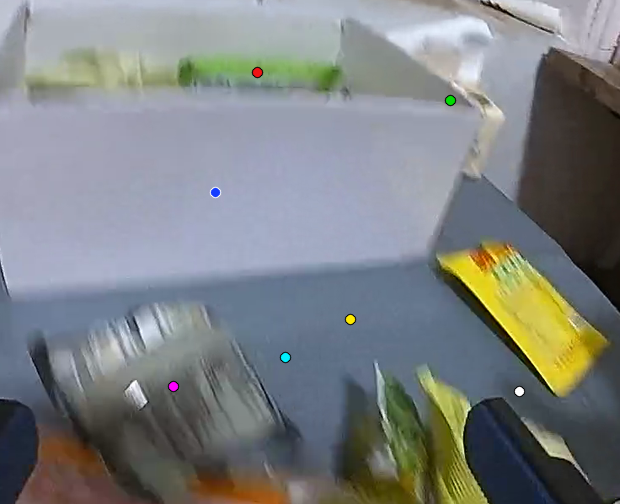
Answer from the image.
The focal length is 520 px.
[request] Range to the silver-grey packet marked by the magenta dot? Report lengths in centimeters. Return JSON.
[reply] {"value_cm": 18.9}
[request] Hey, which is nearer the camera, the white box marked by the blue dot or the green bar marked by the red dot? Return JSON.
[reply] {"value": "white box"}
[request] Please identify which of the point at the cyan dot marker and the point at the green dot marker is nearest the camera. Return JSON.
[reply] {"value": "point at the cyan dot marker"}
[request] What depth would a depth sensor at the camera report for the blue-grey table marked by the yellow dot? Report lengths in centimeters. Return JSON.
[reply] {"value_cm": 31.6}
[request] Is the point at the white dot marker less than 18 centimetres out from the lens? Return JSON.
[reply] {"value": false}
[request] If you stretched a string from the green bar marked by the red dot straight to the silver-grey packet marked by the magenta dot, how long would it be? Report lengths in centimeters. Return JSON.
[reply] {"value_cm": 31.5}
